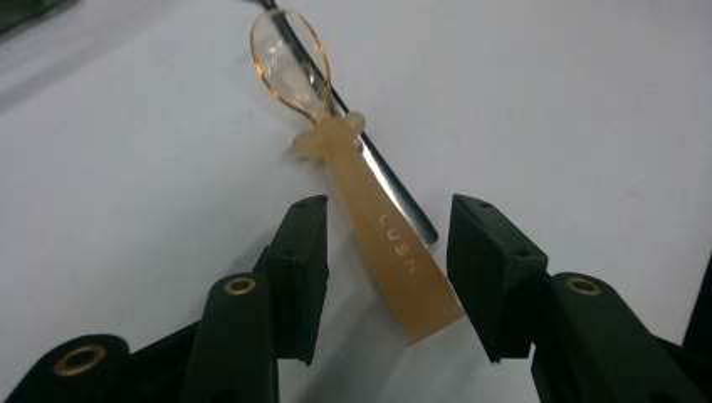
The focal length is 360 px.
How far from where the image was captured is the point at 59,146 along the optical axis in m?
0.127

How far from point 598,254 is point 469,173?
0.052 meters

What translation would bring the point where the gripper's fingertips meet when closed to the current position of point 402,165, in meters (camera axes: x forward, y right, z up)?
(0.023, 0.007, 0.020)

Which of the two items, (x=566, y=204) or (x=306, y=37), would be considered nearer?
(x=566, y=204)

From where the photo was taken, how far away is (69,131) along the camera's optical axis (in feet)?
0.425

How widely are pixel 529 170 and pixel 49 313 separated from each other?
165mm

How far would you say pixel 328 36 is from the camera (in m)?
0.161

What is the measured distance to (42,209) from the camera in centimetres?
11.7

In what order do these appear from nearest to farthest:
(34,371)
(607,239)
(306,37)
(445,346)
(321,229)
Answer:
(34,371) < (321,229) < (445,346) < (607,239) < (306,37)

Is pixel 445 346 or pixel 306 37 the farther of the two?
pixel 306 37

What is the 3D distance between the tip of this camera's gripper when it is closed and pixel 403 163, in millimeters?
32

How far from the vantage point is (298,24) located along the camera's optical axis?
16.2 cm

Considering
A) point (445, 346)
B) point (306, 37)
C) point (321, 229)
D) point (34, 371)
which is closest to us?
point (34, 371)

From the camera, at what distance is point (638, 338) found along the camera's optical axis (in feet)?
0.174

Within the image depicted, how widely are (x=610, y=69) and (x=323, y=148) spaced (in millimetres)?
143

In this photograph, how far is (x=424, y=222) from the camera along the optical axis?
12.5 cm

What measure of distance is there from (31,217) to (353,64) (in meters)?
0.127

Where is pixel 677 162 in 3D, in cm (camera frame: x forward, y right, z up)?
(14.7, 13.2, 1.6)

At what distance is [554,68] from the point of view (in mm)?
165

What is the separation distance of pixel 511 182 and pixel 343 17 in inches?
4.13

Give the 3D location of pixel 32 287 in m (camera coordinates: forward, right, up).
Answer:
(0.106, -0.095, -0.026)

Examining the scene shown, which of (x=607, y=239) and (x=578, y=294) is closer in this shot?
(x=578, y=294)

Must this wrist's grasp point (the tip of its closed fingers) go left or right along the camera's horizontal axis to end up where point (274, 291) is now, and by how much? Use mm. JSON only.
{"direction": "left", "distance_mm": 26}

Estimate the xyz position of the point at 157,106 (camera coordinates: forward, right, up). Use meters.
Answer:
(0.137, -0.075, 0.036)

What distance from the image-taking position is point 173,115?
0.447 feet

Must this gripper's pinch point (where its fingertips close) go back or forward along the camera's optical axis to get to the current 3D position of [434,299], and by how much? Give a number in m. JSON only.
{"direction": "back", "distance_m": 0.019}

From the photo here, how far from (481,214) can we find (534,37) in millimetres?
132
